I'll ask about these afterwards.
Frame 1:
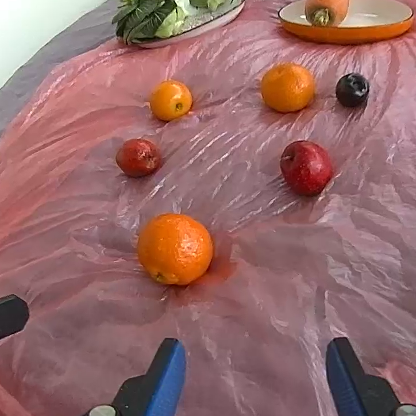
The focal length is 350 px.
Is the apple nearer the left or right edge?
Right
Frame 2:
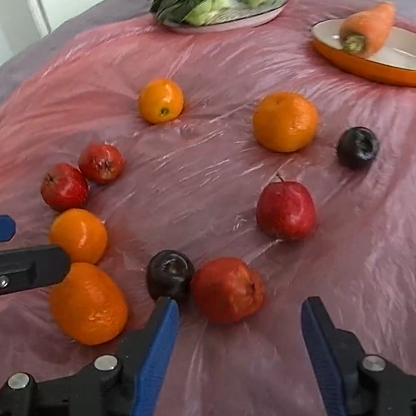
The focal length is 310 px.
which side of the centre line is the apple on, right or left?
Right
